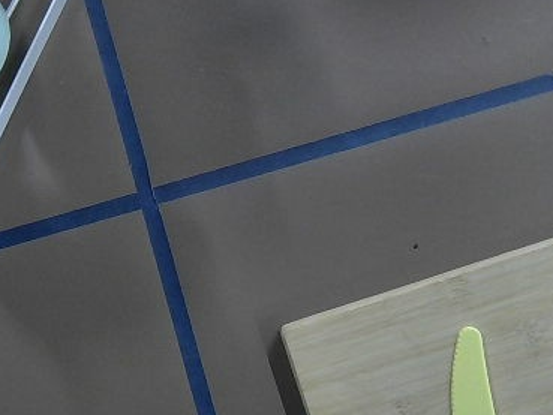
Question: Range to point [143, 110] in centimetres? Tell me briefly.
Answer: About 39.7 cm from the camera.

Question: does point [233, 219] sit further than 90 cm away from the lens
Reply YES or NO.
Answer: NO

Question: Has point [348, 330] got more than 50 cm of space between it and the camera? Reply YES or NO.
Answer: NO

